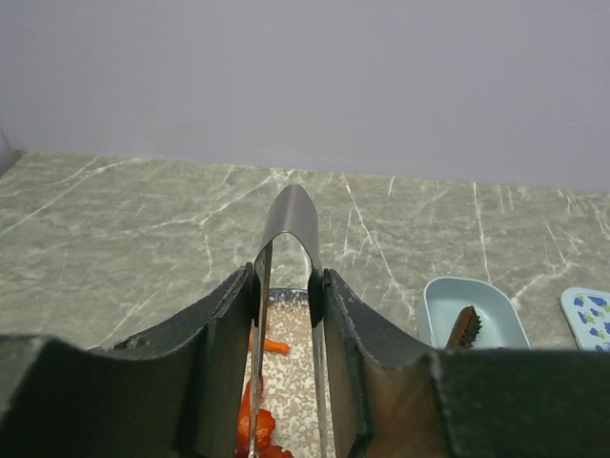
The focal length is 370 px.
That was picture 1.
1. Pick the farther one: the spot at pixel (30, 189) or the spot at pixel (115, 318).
The spot at pixel (30, 189)
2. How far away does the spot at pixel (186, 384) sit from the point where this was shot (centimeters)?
About 6.6cm
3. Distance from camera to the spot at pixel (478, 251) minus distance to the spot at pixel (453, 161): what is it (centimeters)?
About -11.3cm
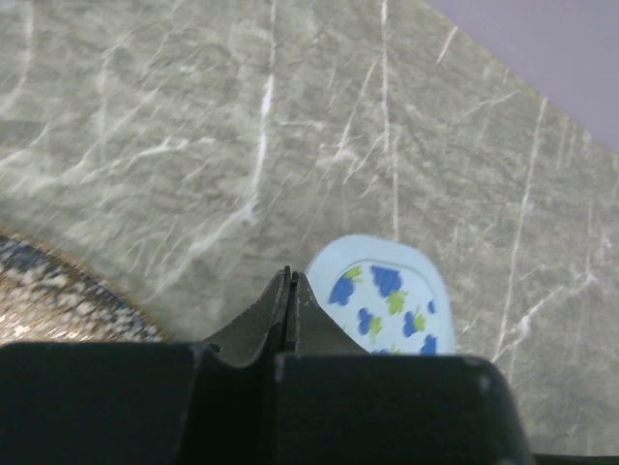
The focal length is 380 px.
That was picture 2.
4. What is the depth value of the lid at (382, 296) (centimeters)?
About 18.4cm
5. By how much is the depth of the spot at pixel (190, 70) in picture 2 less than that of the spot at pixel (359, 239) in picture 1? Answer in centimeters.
31.2cm
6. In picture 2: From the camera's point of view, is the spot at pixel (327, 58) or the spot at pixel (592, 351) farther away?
The spot at pixel (592, 351)
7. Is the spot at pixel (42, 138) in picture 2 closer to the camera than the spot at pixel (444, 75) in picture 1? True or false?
True
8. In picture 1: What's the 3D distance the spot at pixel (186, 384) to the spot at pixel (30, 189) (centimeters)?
About 62.4cm
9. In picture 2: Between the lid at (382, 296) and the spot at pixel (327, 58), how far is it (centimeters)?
About 18.5cm
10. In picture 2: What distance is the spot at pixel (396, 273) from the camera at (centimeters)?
About 19.1cm
